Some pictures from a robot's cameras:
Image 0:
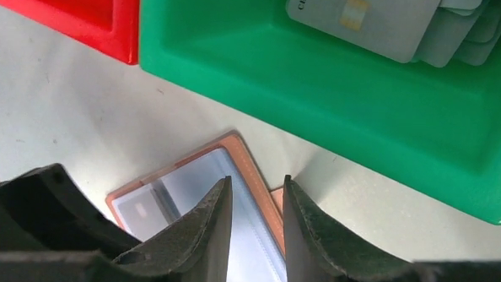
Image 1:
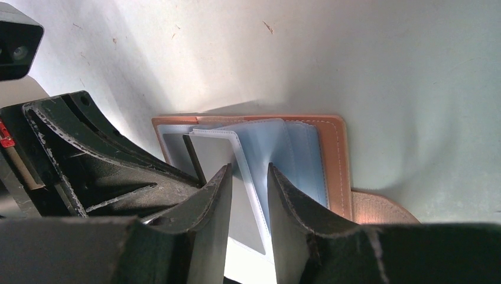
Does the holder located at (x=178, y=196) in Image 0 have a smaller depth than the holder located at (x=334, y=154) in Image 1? No.
